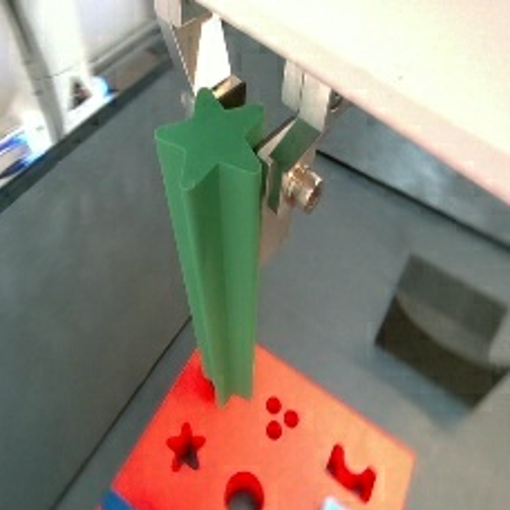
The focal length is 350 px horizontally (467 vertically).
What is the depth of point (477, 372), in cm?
36.8
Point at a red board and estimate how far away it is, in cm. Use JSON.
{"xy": [278, 444], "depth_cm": 34.2}
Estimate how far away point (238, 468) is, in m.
0.332
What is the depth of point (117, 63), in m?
0.895
